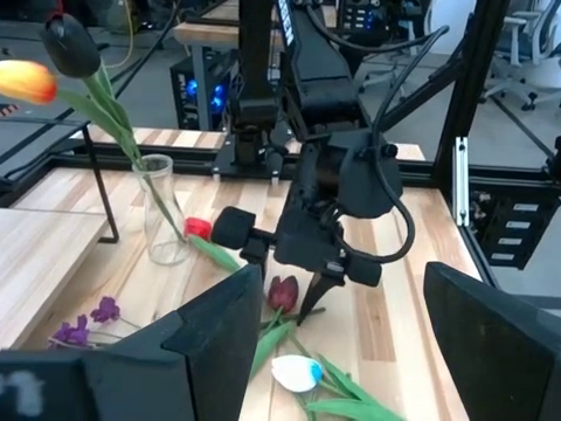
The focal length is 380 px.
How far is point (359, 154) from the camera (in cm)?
32.8
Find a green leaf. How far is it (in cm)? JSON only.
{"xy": [277, 333], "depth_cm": 41.7}
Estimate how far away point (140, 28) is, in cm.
400.8
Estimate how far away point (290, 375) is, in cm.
36.6
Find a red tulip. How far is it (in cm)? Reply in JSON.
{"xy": [284, 288], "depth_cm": 45.1}
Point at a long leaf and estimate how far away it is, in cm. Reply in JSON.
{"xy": [82, 104], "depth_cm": 33.7}
